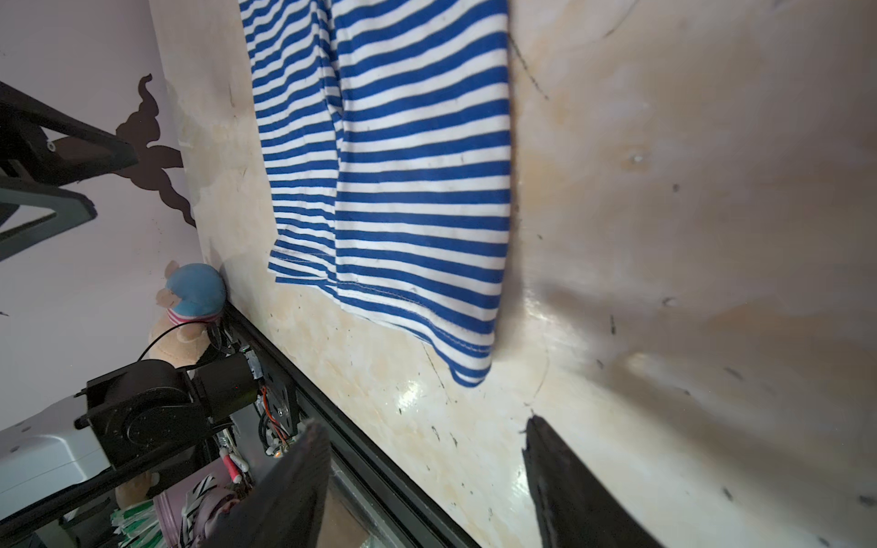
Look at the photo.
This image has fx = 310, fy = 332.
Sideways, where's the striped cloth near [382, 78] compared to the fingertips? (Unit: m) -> left: 0.018 m
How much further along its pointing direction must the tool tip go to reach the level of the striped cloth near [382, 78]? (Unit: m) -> ~0.101 m
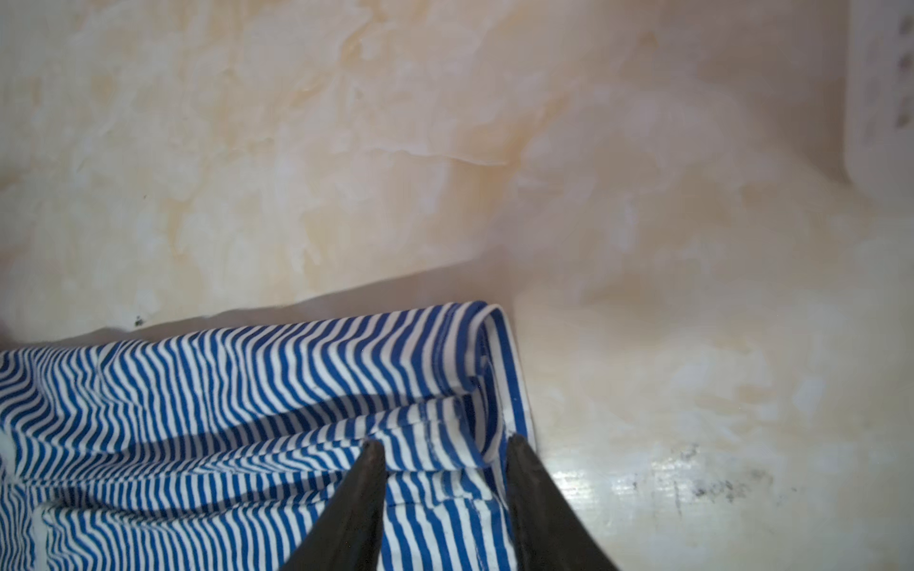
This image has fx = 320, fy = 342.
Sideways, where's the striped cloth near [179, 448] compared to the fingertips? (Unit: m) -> left: 0.160 m
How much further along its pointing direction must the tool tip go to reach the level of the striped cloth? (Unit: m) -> ~0.069 m
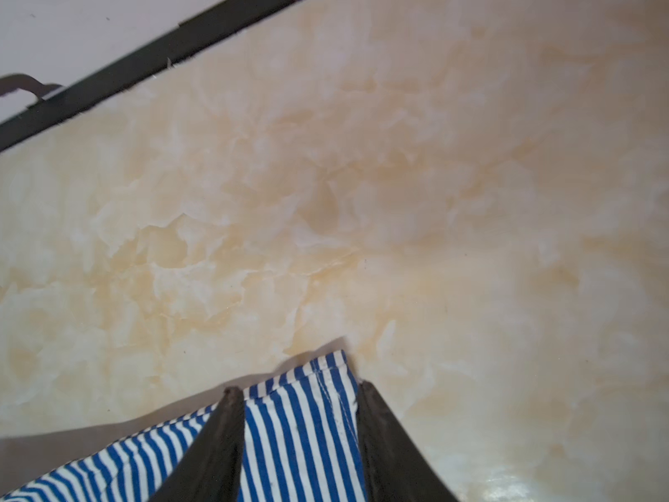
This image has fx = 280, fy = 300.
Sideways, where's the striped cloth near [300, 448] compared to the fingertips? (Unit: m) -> right: 0.002 m
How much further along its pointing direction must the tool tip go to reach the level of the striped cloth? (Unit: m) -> ~0.027 m
